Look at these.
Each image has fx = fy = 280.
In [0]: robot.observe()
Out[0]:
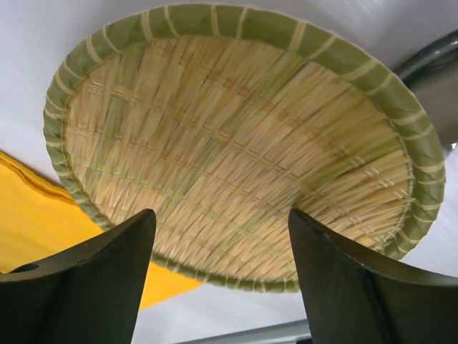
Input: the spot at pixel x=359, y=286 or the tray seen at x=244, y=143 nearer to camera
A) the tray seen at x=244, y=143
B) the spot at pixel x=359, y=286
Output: B
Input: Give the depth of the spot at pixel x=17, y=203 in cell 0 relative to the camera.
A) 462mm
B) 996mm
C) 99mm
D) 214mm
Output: D
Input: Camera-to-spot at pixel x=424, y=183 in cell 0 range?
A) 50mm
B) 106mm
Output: B
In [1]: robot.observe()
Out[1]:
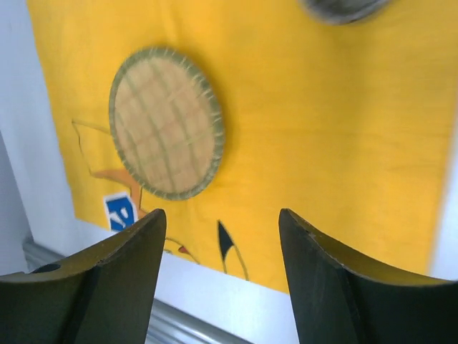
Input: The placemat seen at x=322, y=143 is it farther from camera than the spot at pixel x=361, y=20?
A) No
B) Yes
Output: B
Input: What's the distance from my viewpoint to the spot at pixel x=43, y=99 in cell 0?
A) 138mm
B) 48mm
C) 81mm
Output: A
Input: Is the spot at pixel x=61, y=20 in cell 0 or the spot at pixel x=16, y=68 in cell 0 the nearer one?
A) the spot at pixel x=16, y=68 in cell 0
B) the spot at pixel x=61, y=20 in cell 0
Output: B
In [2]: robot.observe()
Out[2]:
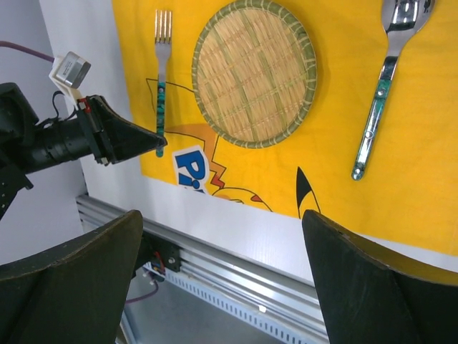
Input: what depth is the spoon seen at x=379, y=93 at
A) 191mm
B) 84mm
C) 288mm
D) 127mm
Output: C
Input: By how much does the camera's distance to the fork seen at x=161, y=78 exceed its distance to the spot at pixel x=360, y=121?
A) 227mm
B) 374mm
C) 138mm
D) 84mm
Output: C
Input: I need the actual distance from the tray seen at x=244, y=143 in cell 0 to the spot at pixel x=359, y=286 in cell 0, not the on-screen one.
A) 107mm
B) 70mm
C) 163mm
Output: B
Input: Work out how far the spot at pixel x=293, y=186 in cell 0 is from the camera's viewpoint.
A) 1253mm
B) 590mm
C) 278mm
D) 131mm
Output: D
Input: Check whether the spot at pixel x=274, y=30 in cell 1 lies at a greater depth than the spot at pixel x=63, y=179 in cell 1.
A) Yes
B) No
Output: B
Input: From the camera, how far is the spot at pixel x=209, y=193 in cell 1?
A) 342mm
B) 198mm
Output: A
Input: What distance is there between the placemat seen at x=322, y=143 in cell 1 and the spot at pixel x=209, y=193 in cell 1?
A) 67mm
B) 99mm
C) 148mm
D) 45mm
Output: C
